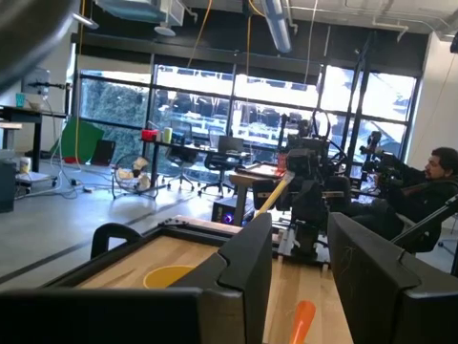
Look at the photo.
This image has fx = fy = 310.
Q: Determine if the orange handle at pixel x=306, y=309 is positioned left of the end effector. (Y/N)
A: N
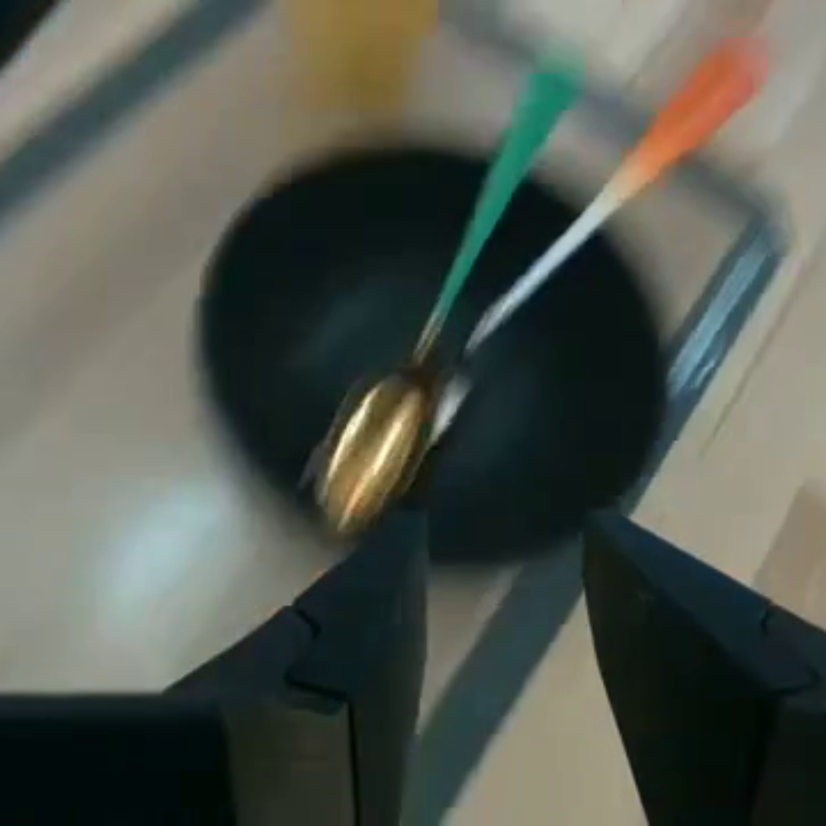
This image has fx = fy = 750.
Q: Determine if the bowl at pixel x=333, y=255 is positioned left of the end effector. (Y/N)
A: Y
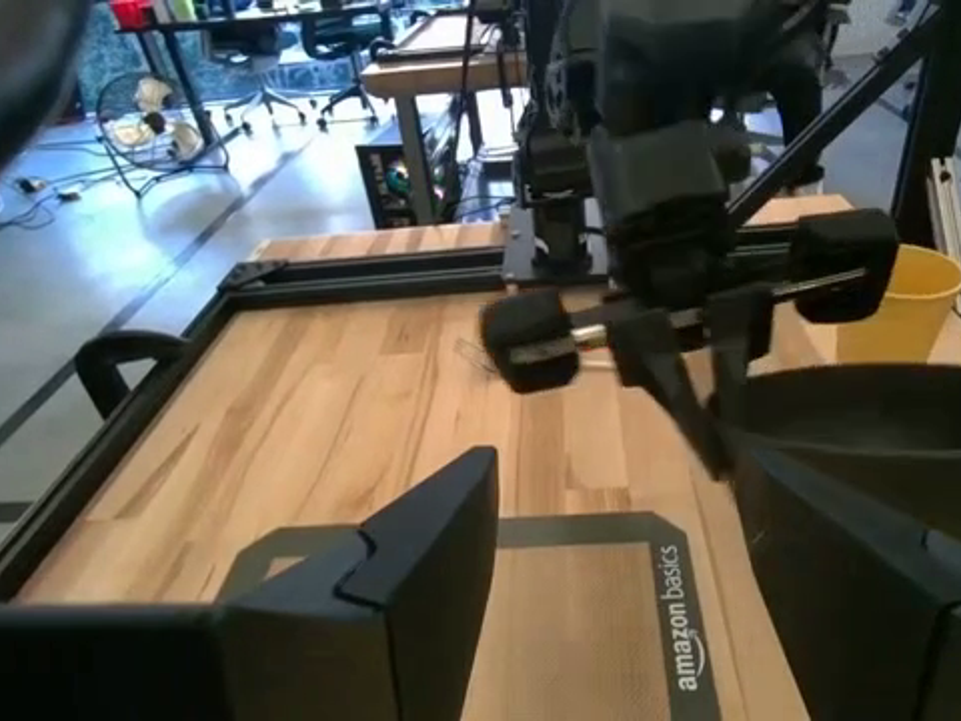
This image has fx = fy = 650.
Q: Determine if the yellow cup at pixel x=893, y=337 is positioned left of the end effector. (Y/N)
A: N
